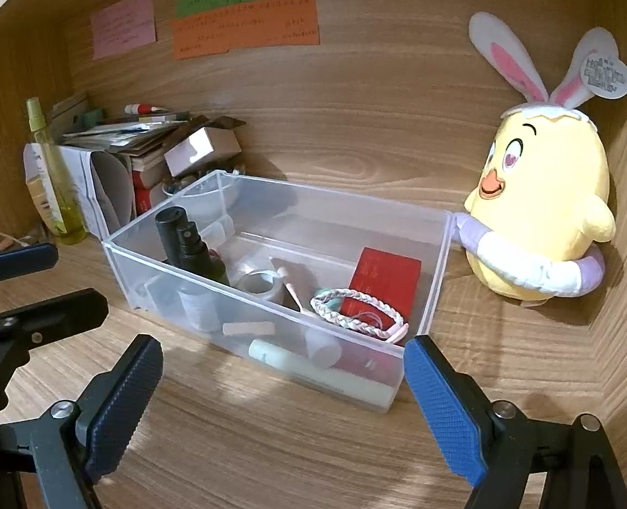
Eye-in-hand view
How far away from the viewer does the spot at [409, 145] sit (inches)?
14.3 inches
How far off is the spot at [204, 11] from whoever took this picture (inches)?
13.0 inches
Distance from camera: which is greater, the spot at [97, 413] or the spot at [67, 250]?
the spot at [67, 250]
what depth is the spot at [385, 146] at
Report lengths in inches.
14.7 inches
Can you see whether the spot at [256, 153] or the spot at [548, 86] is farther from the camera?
the spot at [256, 153]
